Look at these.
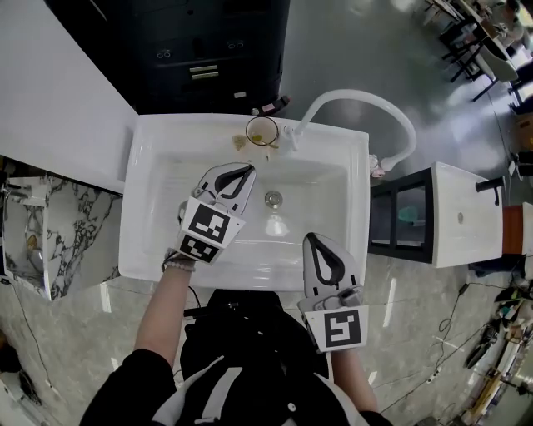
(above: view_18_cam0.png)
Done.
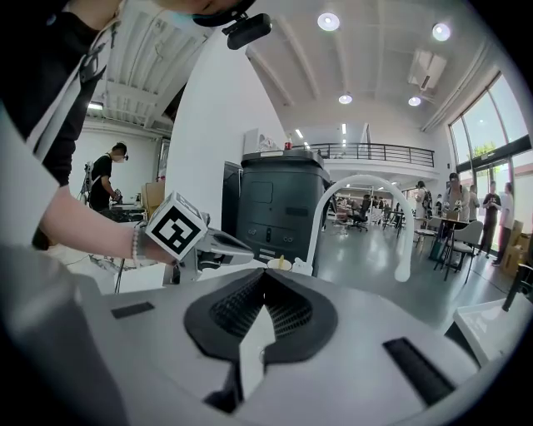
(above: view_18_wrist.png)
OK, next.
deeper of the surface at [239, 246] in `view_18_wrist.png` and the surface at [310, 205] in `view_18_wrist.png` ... the surface at [310, 205] in `view_18_wrist.png`
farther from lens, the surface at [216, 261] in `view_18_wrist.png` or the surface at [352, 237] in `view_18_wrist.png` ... the surface at [352, 237] in `view_18_wrist.png`
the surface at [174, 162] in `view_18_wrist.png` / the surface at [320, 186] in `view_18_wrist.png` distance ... 76.3 centimeters
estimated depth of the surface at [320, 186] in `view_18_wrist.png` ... 66.6 centimeters
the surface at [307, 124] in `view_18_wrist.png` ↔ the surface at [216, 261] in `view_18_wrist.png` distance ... 598.8 centimeters
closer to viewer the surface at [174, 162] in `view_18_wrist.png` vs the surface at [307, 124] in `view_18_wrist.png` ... the surface at [174, 162] in `view_18_wrist.png`
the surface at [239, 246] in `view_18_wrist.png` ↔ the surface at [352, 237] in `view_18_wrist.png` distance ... 324.4 centimeters
